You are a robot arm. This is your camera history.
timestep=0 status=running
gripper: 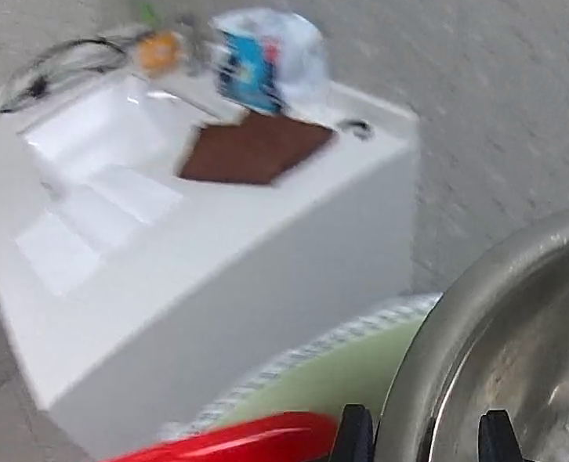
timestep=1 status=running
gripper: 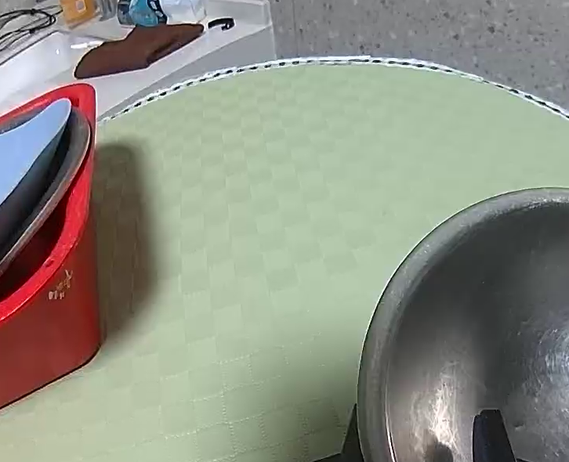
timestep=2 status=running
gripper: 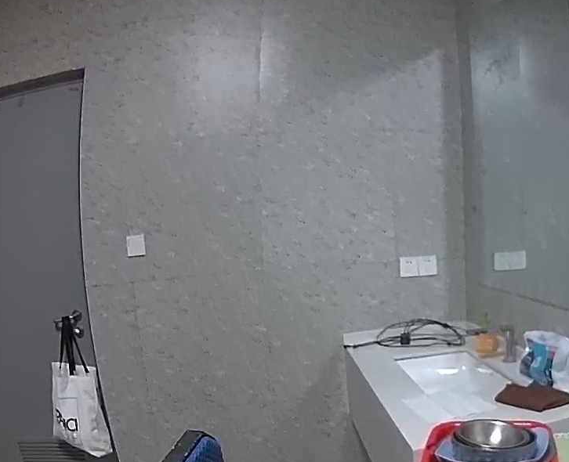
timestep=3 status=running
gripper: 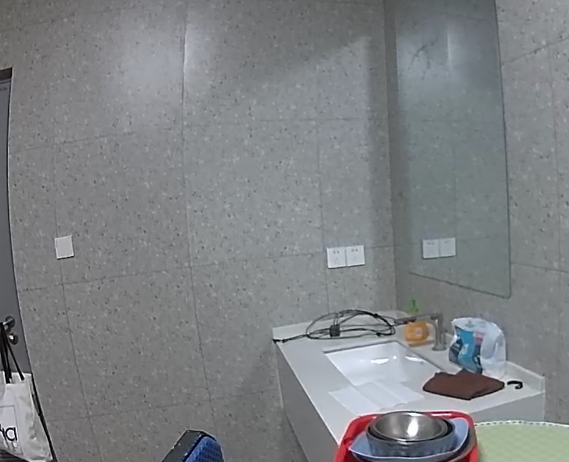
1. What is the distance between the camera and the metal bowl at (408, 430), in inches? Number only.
27.9
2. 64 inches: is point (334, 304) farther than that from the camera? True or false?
True
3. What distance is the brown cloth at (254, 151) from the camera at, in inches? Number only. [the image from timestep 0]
26.7
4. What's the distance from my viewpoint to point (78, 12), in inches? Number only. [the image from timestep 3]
79.5
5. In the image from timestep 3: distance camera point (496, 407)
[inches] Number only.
43.9
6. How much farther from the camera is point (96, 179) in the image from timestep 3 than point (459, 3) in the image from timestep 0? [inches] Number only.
63.7
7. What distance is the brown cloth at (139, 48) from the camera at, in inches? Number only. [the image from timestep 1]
32.9
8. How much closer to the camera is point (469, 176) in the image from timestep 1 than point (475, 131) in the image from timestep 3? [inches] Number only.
44.4
